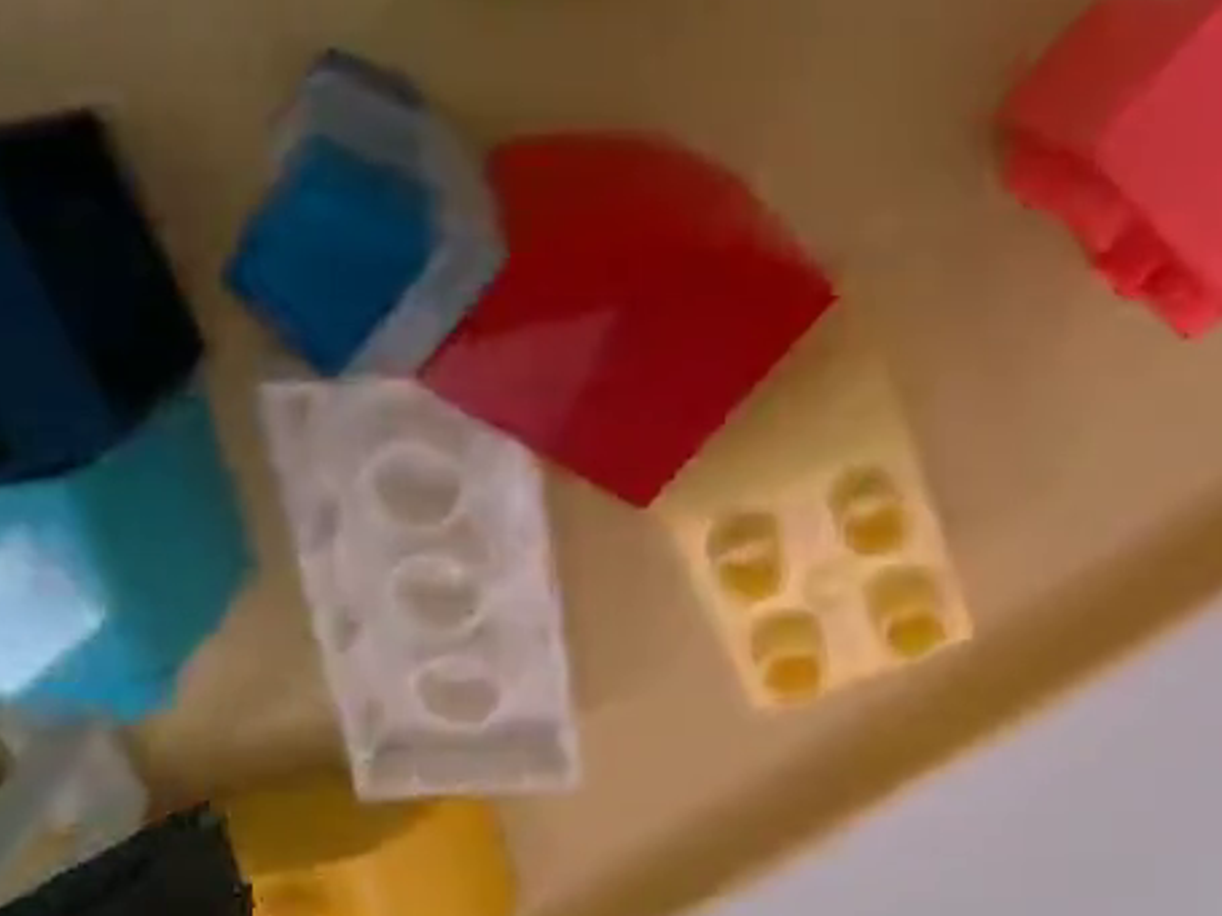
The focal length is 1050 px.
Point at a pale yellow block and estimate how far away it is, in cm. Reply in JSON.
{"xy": [817, 562], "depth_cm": 14.0}
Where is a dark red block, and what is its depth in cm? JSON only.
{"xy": [632, 321], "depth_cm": 10.8}
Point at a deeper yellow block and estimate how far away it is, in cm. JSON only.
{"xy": [406, 901], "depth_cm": 16.0}
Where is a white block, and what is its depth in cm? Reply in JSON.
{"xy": [423, 603], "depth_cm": 14.4}
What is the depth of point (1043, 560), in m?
0.163
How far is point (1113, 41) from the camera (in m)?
0.118
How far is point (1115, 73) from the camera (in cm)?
11.1
